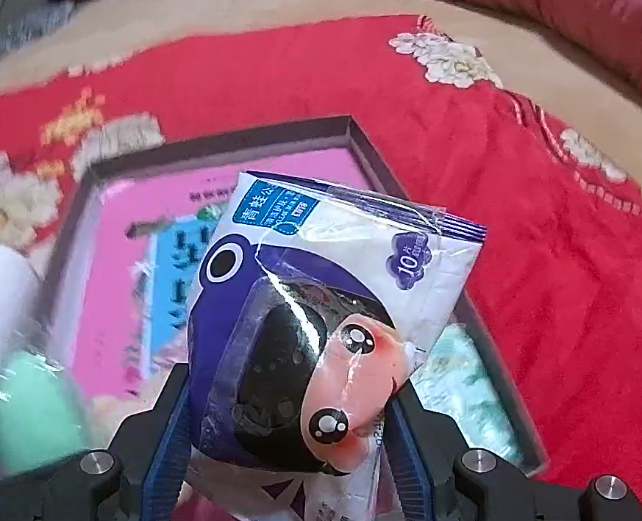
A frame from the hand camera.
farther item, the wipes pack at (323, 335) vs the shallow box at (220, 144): the shallow box
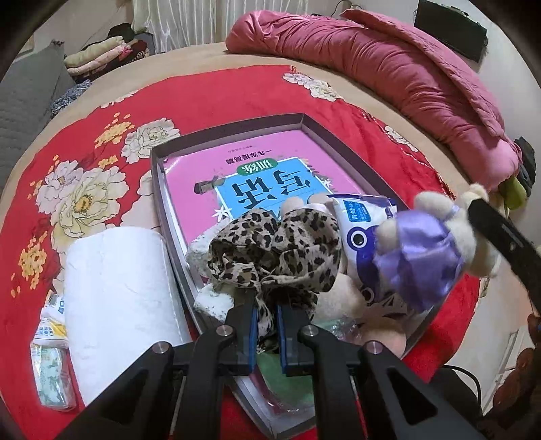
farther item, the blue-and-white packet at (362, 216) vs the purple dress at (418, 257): the blue-and-white packet
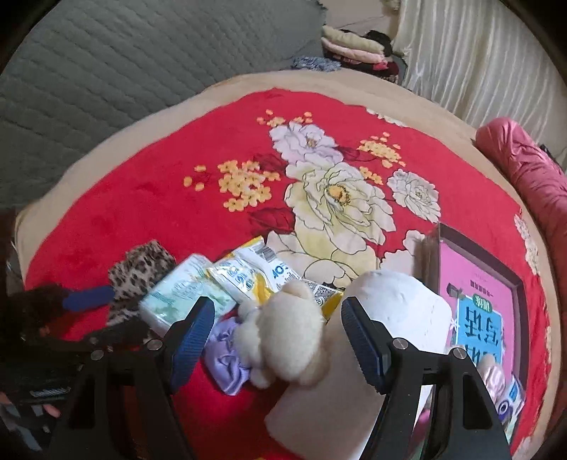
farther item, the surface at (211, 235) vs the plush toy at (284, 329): the surface at (211, 235)
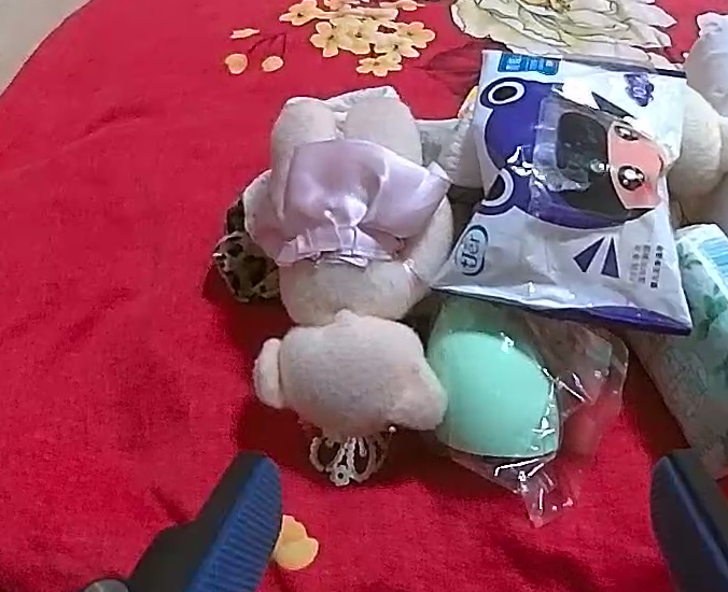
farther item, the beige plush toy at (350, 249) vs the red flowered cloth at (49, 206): the red flowered cloth
